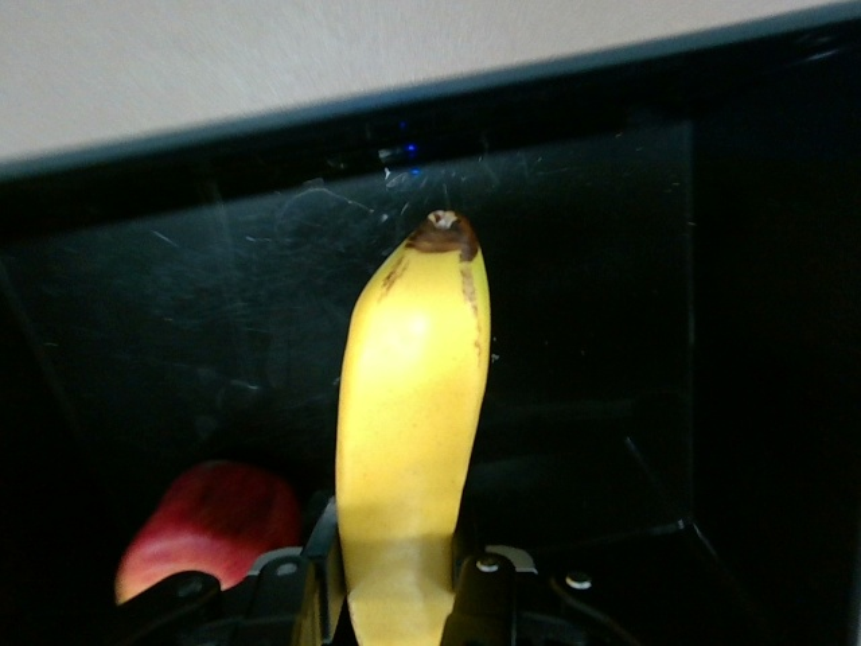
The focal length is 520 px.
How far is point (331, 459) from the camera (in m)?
0.262
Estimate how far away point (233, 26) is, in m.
0.195
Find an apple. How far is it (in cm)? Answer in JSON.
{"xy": [229, 512], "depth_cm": 21.5}
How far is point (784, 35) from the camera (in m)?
0.117
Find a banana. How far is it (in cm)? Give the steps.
Position in the image: (413, 376)
Edges: (338, 418), (472, 437)
Size in pixels = √((472 - 338)² + (437 - 418)²) = 135 px
Real size ≈ 3.6 cm
Distance from the camera = focal length × real size / size in pixels = 520 × 3.6 / 135 = 13.9 cm
